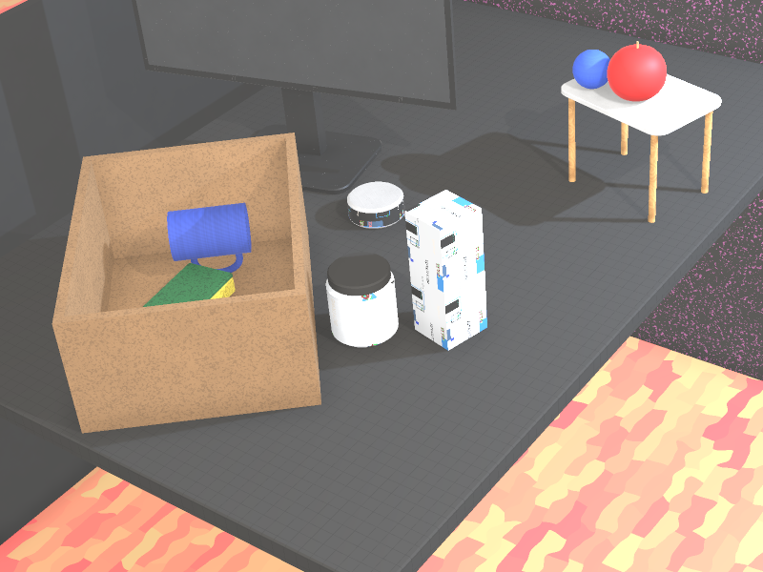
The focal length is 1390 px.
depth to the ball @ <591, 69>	198 centimetres.
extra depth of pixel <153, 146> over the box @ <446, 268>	83 centimetres.
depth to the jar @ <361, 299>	177 centimetres.
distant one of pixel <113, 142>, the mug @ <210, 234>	Pixel <113, 142>.
